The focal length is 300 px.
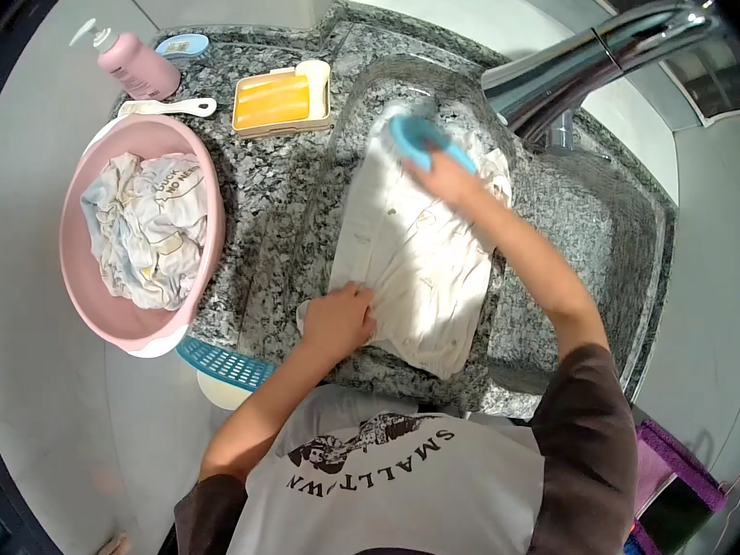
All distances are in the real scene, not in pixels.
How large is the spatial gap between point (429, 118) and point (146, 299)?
50.4 cm

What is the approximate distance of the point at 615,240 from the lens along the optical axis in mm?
567

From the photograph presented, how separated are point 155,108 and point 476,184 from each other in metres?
0.47

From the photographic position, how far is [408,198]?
442 millimetres

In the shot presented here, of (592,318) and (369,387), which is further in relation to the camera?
(369,387)

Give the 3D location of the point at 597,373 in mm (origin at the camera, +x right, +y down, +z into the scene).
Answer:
(197, 80, 188)

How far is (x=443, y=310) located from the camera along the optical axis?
41.6 centimetres

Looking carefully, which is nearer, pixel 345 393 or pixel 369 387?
pixel 369 387

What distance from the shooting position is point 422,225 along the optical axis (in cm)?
43.9

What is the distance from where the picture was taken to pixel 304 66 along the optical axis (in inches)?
11.68

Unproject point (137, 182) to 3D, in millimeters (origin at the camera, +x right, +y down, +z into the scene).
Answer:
(-281, -119, 261)

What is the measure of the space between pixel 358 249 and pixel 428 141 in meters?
0.18

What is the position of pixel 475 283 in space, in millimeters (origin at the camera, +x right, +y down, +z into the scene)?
(159, 9, 424)

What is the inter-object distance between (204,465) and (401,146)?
19.04 inches

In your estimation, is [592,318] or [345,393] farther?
[345,393]

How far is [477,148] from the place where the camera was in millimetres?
444

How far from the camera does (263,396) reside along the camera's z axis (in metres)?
0.30

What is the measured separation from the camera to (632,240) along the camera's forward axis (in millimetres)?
496

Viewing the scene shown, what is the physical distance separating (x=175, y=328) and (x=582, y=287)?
44.9cm

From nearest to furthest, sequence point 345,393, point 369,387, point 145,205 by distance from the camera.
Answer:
point 145,205 → point 369,387 → point 345,393

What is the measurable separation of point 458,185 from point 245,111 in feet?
0.97

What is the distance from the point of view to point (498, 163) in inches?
17.40

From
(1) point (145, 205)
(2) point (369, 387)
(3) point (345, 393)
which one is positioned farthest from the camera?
(3) point (345, 393)
